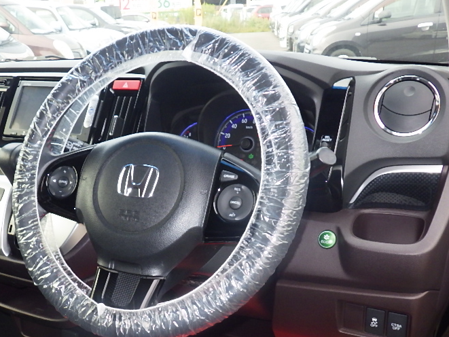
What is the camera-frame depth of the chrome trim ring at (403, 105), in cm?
78.5
